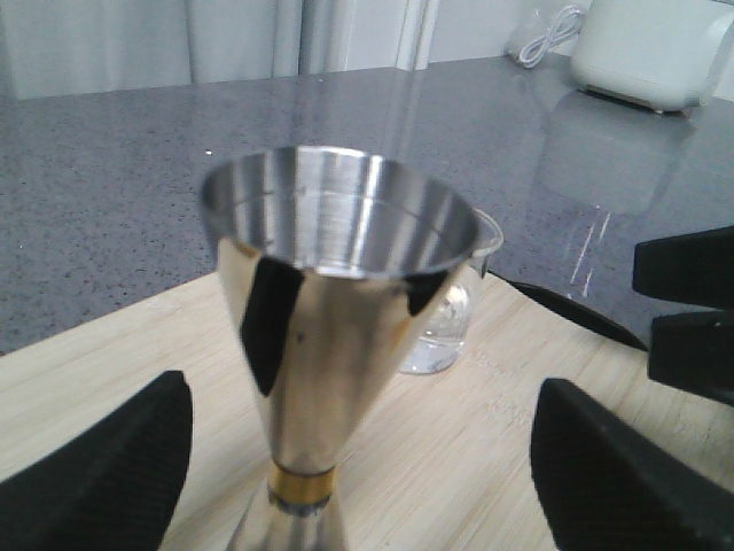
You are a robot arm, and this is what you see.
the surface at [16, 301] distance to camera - 26.1 cm
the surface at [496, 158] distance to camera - 55.8 cm
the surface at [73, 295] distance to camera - 27.1 cm
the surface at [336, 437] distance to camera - 10.6 cm
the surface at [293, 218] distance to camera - 10.6 cm
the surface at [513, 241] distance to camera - 40.4 cm
